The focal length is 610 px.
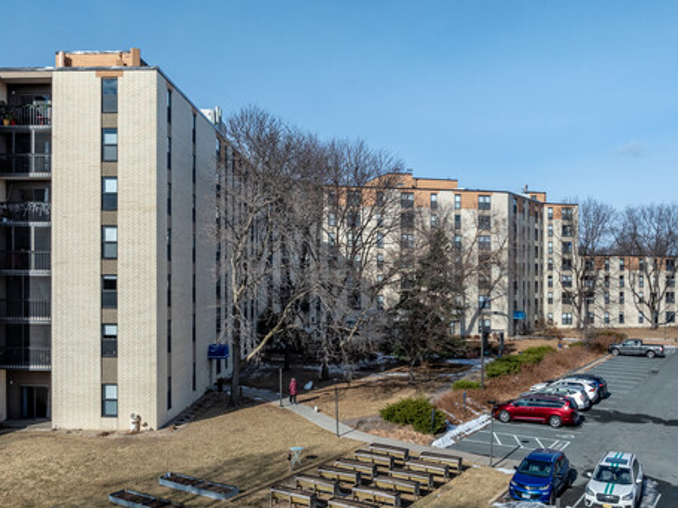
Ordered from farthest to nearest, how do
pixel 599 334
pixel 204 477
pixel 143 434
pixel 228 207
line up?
pixel 599 334, pixel 228 207, pixel 143 434, pixel 204 477

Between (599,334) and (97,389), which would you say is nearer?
(97,389)

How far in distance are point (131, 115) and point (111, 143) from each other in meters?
1.71

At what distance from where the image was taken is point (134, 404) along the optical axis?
2853cm

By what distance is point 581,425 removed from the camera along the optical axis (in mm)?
31420

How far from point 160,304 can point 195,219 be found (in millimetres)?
7876

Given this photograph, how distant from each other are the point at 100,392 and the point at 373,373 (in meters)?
23.6

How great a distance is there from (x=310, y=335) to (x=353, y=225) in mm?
8983

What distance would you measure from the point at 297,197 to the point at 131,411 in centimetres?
1577

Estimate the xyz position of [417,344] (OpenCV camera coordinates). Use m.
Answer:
(5.74, 6.61, 44.24)

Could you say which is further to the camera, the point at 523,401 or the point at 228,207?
the point at 228,207

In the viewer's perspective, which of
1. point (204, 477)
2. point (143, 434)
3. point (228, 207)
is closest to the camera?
point (204, 477)

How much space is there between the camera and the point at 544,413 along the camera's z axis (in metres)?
30.9

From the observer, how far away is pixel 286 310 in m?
35.5

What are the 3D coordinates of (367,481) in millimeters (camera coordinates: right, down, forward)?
(1013, 8152, 21744)

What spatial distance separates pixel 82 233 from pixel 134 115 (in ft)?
20.2

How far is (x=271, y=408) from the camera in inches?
1326

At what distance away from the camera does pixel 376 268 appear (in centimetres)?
5641

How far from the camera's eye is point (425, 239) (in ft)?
159

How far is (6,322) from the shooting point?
2944cm

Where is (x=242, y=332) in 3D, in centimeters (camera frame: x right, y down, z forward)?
(-521, 425, 3264)

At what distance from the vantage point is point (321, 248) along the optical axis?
46.3 m

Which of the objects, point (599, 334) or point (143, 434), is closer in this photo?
point (143, 434)
